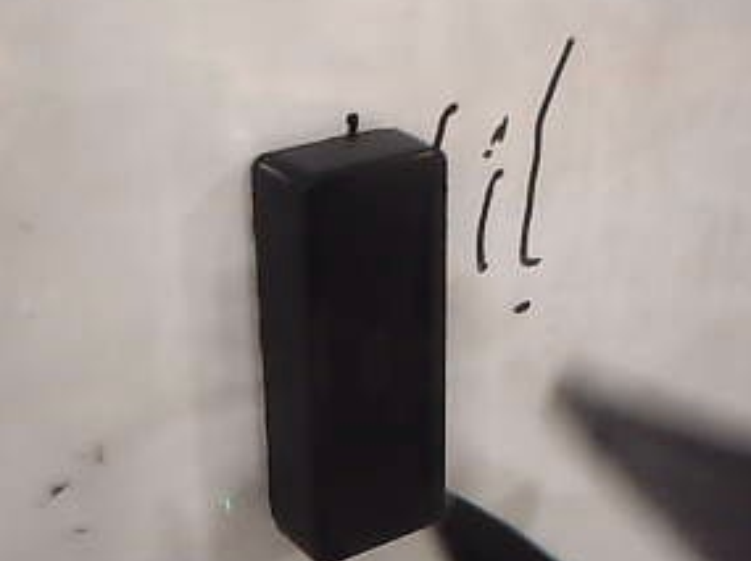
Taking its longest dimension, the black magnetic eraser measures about 127 mm.
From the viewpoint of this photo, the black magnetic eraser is 314 mm away.
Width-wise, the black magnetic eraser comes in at 53 mm.
